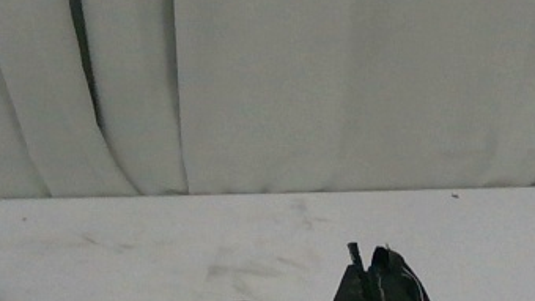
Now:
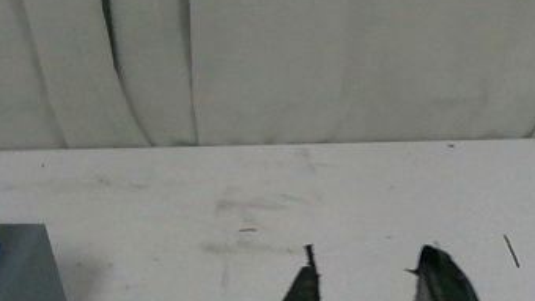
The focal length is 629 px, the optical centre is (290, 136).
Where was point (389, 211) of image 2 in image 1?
hidden
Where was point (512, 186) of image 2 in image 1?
[519, 247]
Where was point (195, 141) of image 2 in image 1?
[186, 189]
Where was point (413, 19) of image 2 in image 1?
[418, 74]
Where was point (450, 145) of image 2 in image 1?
[455, 195]
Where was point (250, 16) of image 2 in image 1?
[243, 72]
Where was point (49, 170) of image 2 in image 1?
[31, 225]
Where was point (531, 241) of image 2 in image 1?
out of view
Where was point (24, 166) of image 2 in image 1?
[5, 219]
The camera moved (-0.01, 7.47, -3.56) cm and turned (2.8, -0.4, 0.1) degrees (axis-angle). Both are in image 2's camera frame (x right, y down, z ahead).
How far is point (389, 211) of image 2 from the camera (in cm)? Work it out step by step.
Same point in image 1: hidden, so can't triangulate
Depth by eye ≈ 52.9 cm
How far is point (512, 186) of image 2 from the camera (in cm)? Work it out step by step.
Same point in image 1: (519, 247)
Lens distortion: small
With the camera's turn undone = (519, 247) rotated by (-2.8, 0.4, -0.1) degrees = (527, 279)
Shift in y = 279 - 186 = 93 px
Pixels from centre = 279 - 136 = 143 px
Depth = (focal length · move down - pixels from centre · move ahead) / shift = (629 · 7.47 - 143 · (-3.56)) / 93 = (4698.63 - (-509.08)) / 93 = 5207.71 / 93 = 56.0 cm
